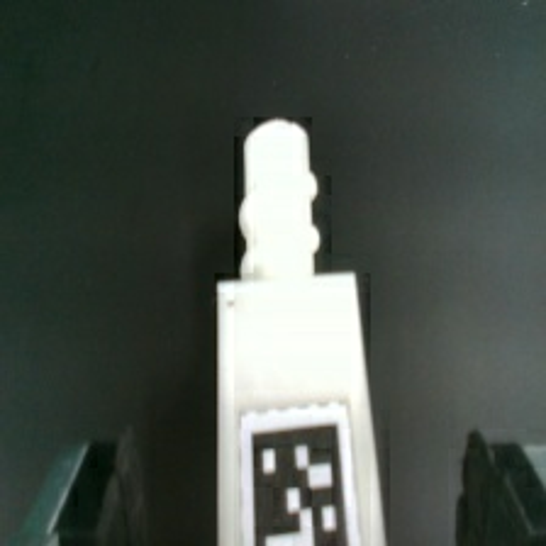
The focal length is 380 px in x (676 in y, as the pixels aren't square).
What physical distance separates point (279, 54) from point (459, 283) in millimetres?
87

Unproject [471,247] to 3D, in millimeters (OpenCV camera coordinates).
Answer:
(72, -4, 142)

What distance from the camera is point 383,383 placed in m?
0.127

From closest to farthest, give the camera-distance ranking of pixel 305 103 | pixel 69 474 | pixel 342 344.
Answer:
pixel 69 474
pixel 342 344
pixel 305 103

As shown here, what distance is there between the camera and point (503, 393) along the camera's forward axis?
12.8cm

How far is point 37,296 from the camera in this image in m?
0.129

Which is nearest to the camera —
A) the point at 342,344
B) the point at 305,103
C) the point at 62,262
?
the point at 342,344

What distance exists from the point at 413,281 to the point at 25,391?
0.130m

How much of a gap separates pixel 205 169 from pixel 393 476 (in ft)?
0.292

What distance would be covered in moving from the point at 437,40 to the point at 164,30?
0.385 feet

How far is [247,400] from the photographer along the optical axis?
87 mm

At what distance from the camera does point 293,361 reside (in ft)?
0.297

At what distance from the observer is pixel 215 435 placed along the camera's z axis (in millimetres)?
120

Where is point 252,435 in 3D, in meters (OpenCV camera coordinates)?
(-0.005, 0.021, 0.085)

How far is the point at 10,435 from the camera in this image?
11.7 cm

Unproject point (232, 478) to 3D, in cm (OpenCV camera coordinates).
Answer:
(-0.9, 2.5, 8.3)

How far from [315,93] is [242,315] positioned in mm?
83

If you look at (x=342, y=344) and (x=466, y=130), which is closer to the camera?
(x=342, y=344)

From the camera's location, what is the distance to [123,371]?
0.124 m

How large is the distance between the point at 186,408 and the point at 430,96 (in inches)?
4.69

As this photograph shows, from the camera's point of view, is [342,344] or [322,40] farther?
[322,40]

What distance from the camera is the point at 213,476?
0.384 feet

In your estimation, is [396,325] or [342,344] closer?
[342,344]
